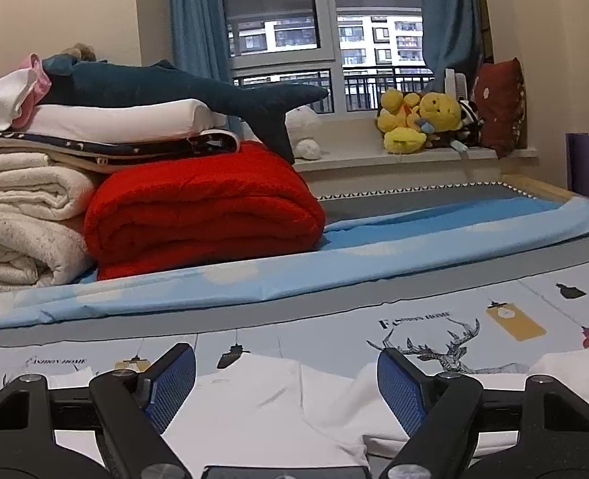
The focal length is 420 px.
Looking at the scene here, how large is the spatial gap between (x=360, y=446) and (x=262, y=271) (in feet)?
1.703

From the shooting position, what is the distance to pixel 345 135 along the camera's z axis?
213.2 cm

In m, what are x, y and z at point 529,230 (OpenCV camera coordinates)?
(0.576, -0.026, 0.914)

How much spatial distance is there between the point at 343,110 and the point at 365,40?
1.439 ft

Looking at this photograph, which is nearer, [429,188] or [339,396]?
[339,396]

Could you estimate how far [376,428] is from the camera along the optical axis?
436mm

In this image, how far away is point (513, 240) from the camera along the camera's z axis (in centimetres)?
88.5

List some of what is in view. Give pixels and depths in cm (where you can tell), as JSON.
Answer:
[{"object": "light blue cloth", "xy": [235, 283], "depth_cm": 85.1}, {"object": "small white long-sleeved shirt", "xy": [269, 417], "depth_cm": 47.8}, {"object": "printed band", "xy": [515, 322]}, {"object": "red blanket", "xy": [202, 210], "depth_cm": 93.4}]

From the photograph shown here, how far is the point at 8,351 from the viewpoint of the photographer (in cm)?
65.4

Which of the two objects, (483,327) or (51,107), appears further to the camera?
(51,107)

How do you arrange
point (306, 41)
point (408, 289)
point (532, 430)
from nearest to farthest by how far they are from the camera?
1. point (532, 430)
2. point (408, 289)
3. point (306, 41)

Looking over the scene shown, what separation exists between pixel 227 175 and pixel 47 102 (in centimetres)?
62.8

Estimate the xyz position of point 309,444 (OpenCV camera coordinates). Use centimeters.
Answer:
(1.7, 22.6, 42.5)

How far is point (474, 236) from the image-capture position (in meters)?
0.928

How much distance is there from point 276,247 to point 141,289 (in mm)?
335

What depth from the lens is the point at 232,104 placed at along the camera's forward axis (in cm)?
109.8

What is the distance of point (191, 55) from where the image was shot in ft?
6.031

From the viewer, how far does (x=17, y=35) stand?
4.052 feet
